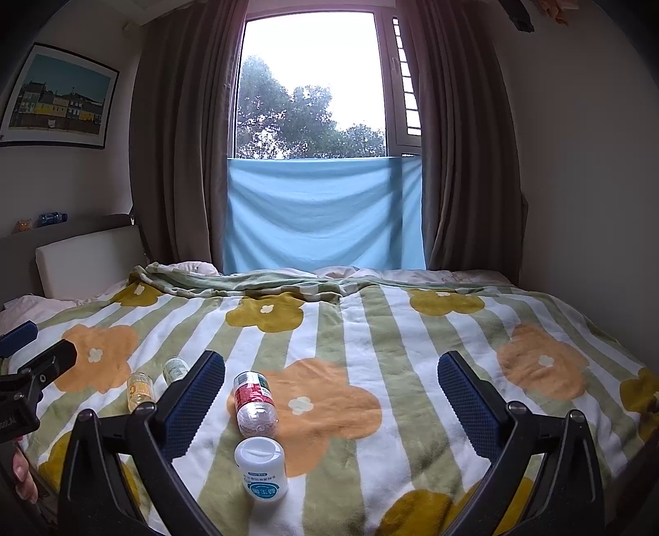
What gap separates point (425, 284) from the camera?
3.010 ft

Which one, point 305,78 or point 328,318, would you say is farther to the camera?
point 305,78

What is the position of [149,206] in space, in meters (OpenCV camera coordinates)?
(-0.926, -0.370, 1.011)

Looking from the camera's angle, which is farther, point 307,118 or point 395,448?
point 307,118

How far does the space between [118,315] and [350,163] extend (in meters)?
1.203

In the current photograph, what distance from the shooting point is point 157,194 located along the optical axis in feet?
3.294

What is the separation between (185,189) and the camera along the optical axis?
0.999 metres

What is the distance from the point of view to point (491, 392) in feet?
0.242

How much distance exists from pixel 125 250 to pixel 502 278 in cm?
183.2

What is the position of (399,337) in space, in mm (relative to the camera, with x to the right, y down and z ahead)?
(164, 141, 584)

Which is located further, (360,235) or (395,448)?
(360,235)

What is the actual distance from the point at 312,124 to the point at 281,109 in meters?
0.203

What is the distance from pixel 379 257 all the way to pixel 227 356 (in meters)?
0.975

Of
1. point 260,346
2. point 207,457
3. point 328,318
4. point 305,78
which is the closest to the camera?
point 207,457

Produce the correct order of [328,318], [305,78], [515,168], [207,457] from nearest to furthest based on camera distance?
[207,457] → [328,318] → [515,168] → [305,78]

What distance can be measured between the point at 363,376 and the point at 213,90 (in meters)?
1.368

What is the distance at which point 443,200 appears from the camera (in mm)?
1064

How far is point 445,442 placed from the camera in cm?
28.7

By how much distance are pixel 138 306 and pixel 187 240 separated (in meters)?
0.495

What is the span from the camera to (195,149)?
3.126 ft

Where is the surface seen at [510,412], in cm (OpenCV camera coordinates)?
(6.0, 4.5, 6.0)

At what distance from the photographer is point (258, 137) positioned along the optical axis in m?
1.165

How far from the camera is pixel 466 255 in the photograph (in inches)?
44.22
